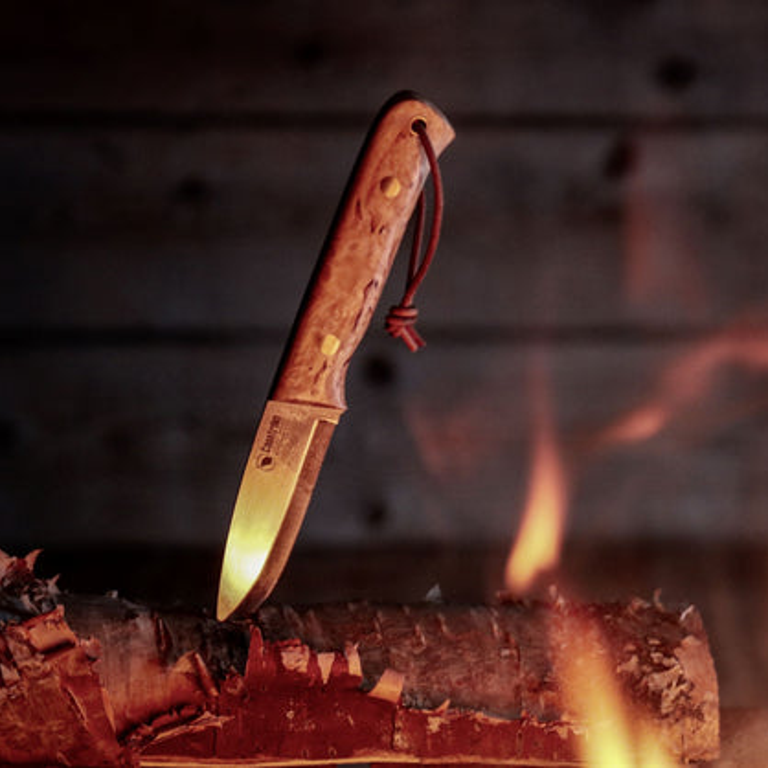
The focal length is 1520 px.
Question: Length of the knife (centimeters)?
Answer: Based on the photo, the length of the knife is estimated at 20.0 centimetres.

